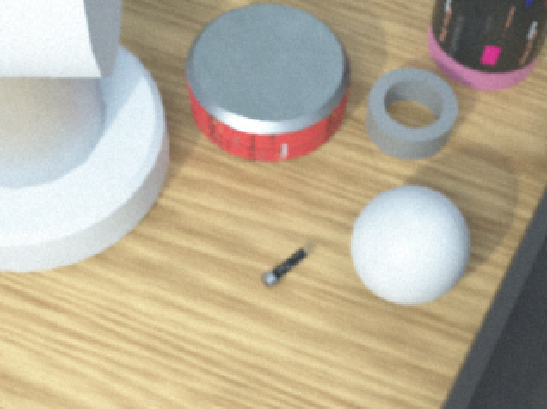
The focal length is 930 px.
I'm wondering how far the can at column 267, row 81 is from the ball at column 410, row 244. 12.2 centimeters
Identify whichever of the ball at column 410, row 244 and the can at column 267, row 81 lies farther from the camera. the can
Let me know whether pixel column 401, row 299 is farther from the camera than 100 centimeters. no
distance pixel column 55, row 392 and pixel column 396, row 73 23.7 centimeters
Where along the depth axis is pixel column 312, row 370, counting from the camera? 43.6 centimeters
Is pixel column 162, row 88 or is pixel column 83, row 172 the farther one from the camera? pixel column 162, row 88
Judging from the image, how far is pixel column 401, row 299 from pixel column 312, row 370? 5.4 centimeters
